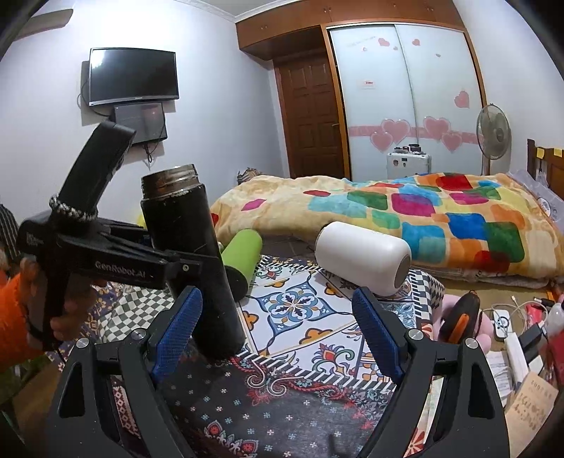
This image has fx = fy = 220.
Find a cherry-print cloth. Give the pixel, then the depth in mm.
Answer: not found
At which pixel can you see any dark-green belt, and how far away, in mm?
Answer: no dark-green belt in this image
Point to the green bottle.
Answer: [241, 261]
